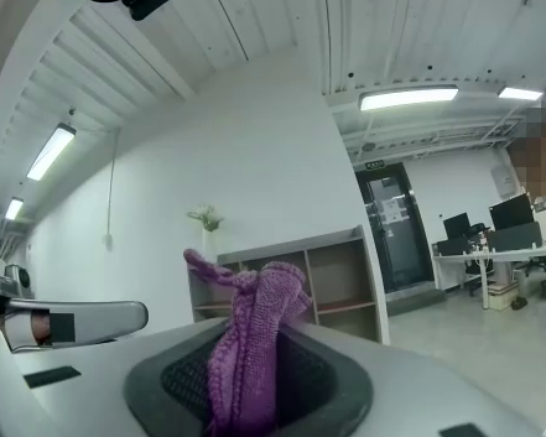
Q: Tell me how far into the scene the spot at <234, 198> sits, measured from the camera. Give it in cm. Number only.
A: 103.9
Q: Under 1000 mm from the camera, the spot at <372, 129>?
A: Nope.
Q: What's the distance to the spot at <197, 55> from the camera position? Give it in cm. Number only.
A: 114.3
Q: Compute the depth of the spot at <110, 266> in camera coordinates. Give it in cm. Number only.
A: 117.1
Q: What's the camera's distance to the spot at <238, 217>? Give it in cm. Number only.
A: 101.1
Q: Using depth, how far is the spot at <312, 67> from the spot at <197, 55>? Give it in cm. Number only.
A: 102.1
